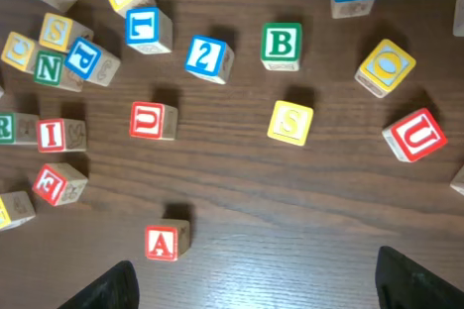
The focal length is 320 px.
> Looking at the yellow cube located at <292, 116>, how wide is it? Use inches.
1.2 inches
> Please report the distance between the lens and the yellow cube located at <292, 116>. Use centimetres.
25.1 centimetres
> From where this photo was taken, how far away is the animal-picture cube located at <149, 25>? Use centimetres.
27.2 centimetres
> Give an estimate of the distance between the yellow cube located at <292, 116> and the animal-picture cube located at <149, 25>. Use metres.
0.145 metres
